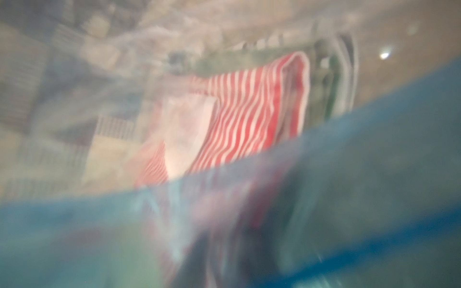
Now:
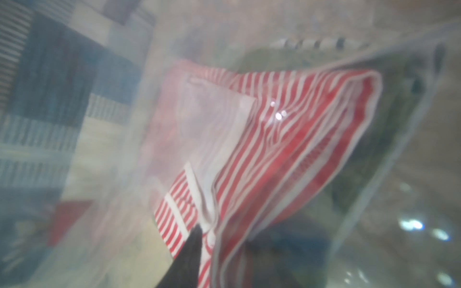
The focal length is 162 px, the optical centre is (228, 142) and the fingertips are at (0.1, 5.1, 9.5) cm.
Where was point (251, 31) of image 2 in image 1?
[220, 41]
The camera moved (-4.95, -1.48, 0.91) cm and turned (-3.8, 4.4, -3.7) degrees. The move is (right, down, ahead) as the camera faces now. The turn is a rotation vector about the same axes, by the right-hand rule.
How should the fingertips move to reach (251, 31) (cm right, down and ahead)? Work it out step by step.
Match in image 1: (220, 41)
Lens distortion: small
Without the rotation = (220, 41) rotated by (3.8, -4.4, 3.7) degrees = (214, 24)
Shift in x = 214 - 251 = -37 px
Pixels from centre = 214 - 228 = -14 px
Depth = (focal length * move right - pixels from centre * move ahead) / shift = (162 * (-4.95) - (-14) * 0.91) / (-37) = (-801.9 - (-12.74)) / (-37) = -789.16 / (-37) = 21.3 cm
Right of the camera ~ 3.1 cm
Down from the camera ~ -13.7 cm
From the fingertips = (right, down, depth) - fingertips = (3.1, -13.7, 21.3) - (0.1, 5.1, 9.5) = (3.0, -18.8, 11.8) cm
Between the fingers? no
